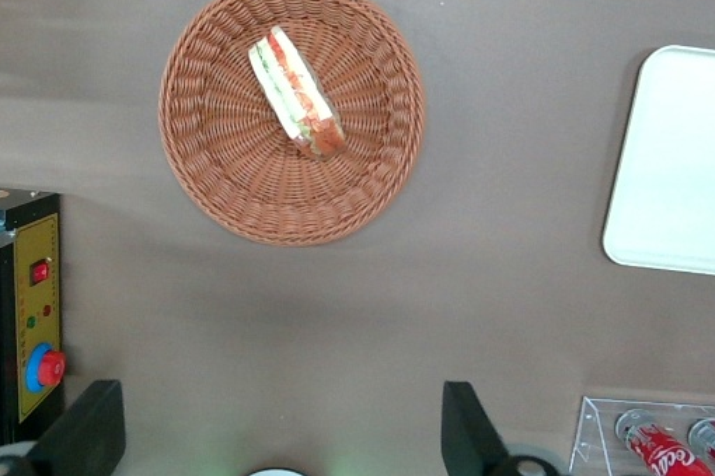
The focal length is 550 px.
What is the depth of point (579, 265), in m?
0.68
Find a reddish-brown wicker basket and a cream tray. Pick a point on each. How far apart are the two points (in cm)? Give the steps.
Reddish-brown wicker basket: pixel (212, 154), depth ≈ 64.7 cm
Cream tray: pixel (701, 168), depth ≈ 65.0 cm
Offset across the image ≈ 58.8 cm
Depth offset = 65.0 − 64.7 = 0.3 cm
Distance = √(offset across the image² + depth offset²) = √(58.8² + 0.3²) = 58.8 cm
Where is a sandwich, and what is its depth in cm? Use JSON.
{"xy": [292, 94], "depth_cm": 53.7}
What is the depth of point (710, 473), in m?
0.59
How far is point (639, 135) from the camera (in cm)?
64.3
